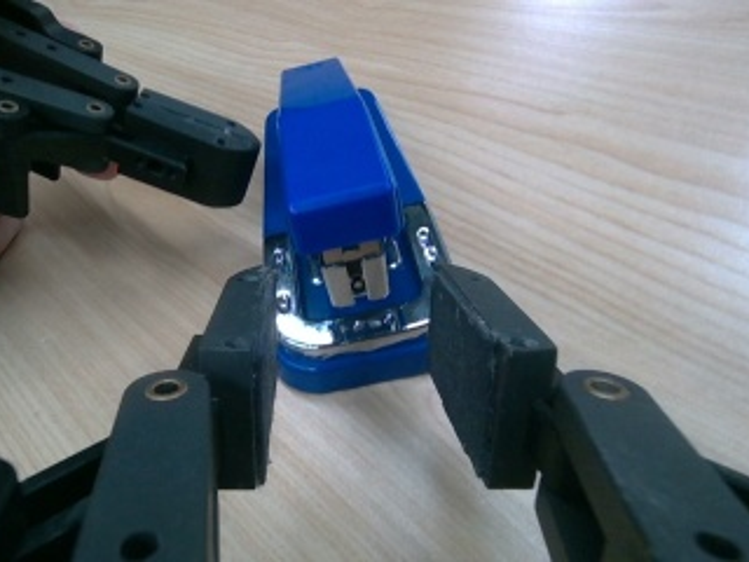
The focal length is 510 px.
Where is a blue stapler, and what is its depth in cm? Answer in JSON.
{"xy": [354, 251], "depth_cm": 11.2}
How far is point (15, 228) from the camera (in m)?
0.207
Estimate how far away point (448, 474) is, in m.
0.122
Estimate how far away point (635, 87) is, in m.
0.200
